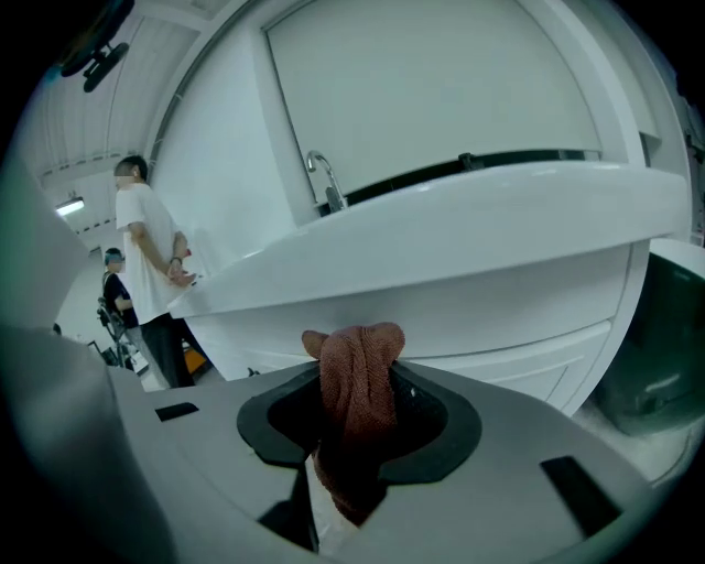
Prompt: how far between the spot at (x=232, y=346) and the bunched cloth @ (x=355, y=387)
Response: Estimated: 37.8 centimetres.

Prompt: In terms of distance from the camera, by what margin does the spot at (x=232, y=346) exceed the bunched cloth @ (x=355, y=387)?
Response: Close to 23.4 centimetres.

Prompt: how about the spot at (x=464, y=245), is it farther than 4.9 centimetres from the camera
Reply YES or NO.
Response: YES.

Prompt: How far away does the spot at (x=413, y=339) sit from the point where this was shot?
Response: 15.0 centimetres or so.

Prompt: Could you tell me how far apart the spot at (x=243, y=369) and the spot at (x=464, y=245) really are?
Response: It comes to 51.5 centimetres.

